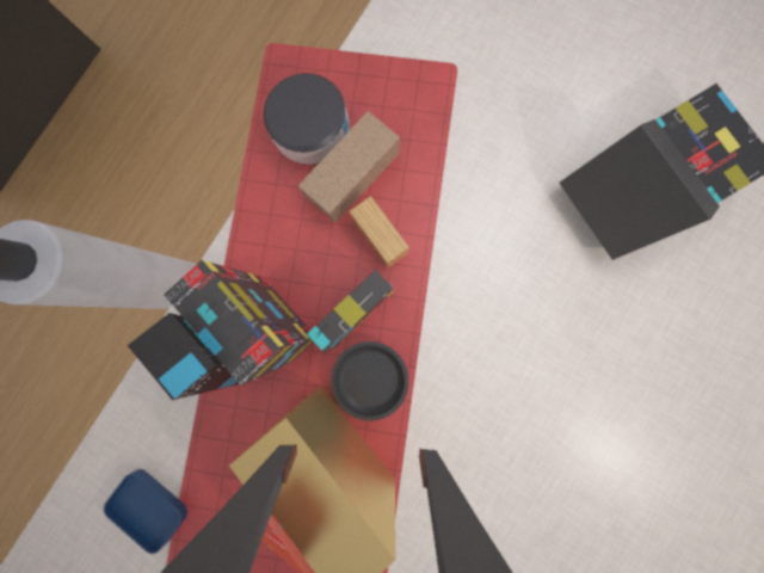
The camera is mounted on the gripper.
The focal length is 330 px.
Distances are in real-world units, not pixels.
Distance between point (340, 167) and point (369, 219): 2.3 in
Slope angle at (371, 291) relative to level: 0 degrees
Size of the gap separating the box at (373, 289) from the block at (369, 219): 0.5 in
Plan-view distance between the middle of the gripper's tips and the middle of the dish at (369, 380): 0.3 in
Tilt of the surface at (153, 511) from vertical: 90 degrees
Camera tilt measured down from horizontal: 85 degrees
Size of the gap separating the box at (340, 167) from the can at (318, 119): 0.3 in
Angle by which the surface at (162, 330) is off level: 11 degrees
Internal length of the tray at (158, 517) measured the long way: 2.7 in
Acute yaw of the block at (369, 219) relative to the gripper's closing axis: 52 degrees
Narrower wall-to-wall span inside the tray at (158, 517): 1.8 in
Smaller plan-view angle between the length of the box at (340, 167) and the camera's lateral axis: 48 degrees
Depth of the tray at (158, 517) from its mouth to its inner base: 0.3 in
